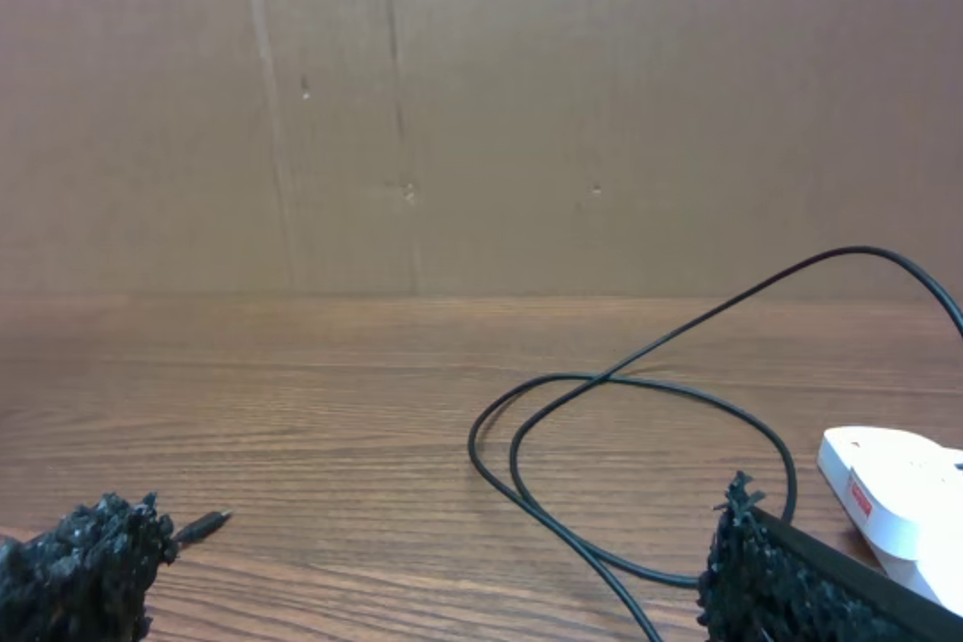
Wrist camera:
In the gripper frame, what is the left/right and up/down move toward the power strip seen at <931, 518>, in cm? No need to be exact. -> Right by 22 cm / down by 12 cm.
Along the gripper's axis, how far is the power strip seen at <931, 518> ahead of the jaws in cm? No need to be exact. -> 12 cm.
